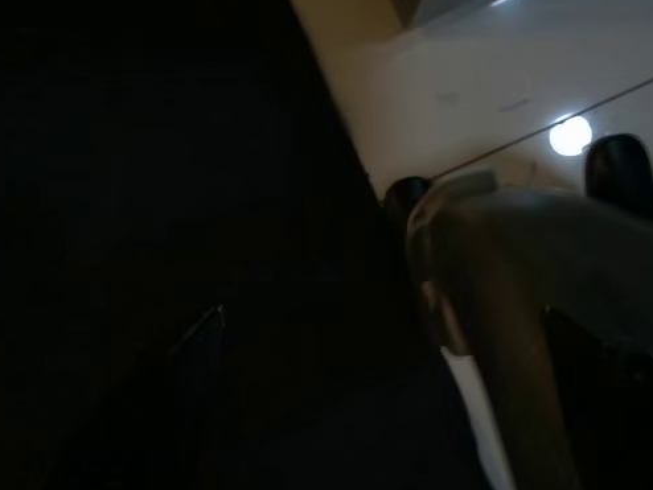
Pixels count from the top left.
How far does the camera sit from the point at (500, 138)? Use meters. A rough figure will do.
Relative to the camera, the point at (500, 138) sits at a depth of 0.59 m.
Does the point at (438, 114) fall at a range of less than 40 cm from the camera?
no
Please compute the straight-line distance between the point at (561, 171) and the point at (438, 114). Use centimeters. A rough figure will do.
Straight-line distance, the point at (561, 171) to the point at (438, 114): 15 cm.
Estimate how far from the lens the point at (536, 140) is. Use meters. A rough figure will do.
The point at (536, 140) lies at roughly 0.59 m from the camera.
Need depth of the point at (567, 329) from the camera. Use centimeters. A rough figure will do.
The point at (567, 329) has a depth from the camera of 10 cm.
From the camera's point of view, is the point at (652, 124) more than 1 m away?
no
